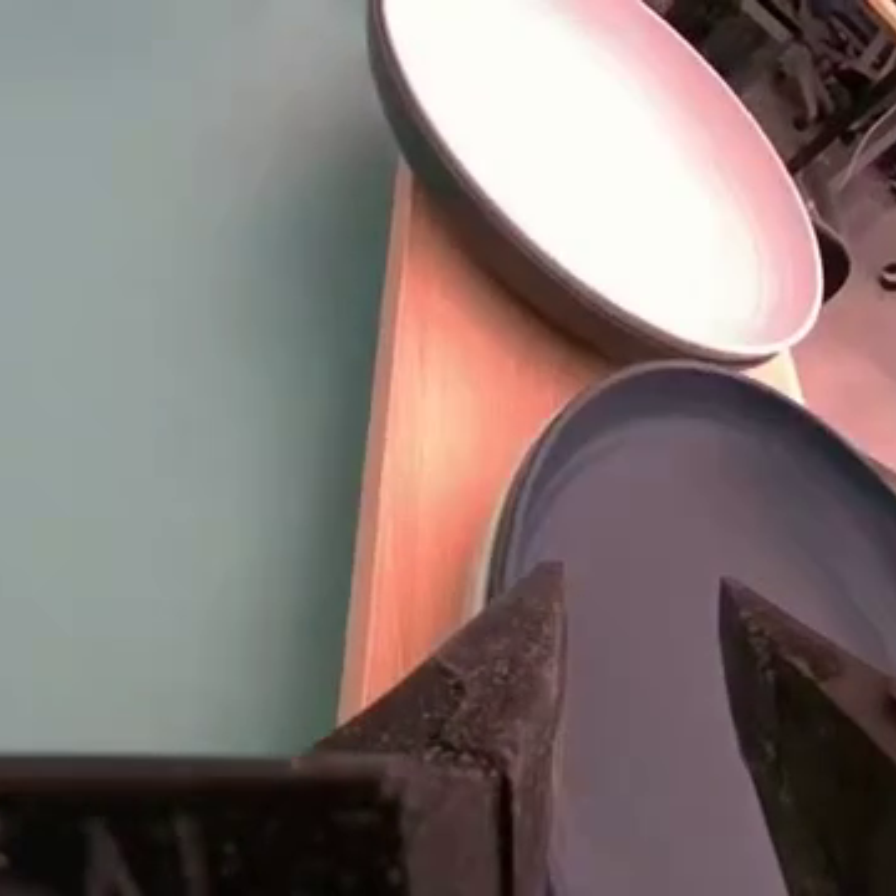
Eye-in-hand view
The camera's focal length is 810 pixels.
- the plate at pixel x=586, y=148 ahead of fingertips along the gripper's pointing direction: 24.9 centimetres
